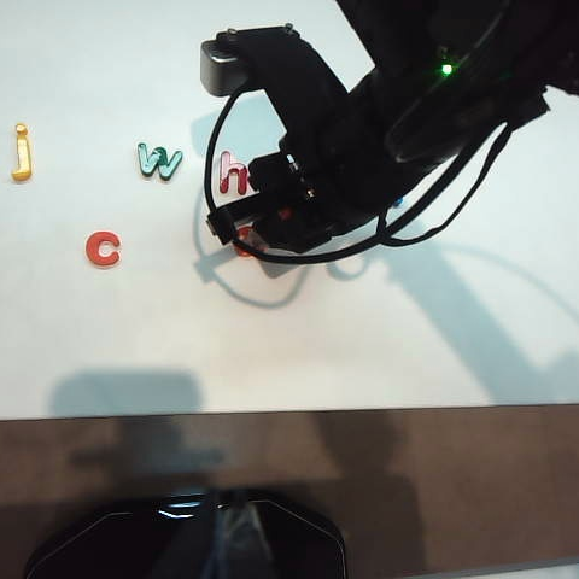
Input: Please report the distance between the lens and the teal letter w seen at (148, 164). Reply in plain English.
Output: The distance from the camera to the teal letter w seen at (148, 164) is 40.0 cm.
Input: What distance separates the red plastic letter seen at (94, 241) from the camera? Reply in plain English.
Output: The red plastic letter seen at (94, 241) lies at roughly 38.2 cm from the camera.
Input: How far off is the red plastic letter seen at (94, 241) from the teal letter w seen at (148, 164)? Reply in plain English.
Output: Measured in 3D, the distance from the teal letter w seen at (148, 164) to the red plastic letter seen at (94, 241) is 7.0 cm.
